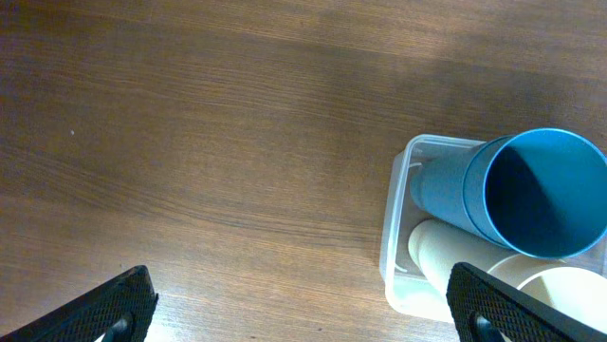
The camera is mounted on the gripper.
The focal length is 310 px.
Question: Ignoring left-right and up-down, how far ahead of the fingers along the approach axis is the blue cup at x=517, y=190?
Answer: 18.4 cm.

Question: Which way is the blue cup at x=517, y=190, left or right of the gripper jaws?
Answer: Right.

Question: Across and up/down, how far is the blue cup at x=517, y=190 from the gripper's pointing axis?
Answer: Right by 20.4 cm, then down by 7.3 cm.

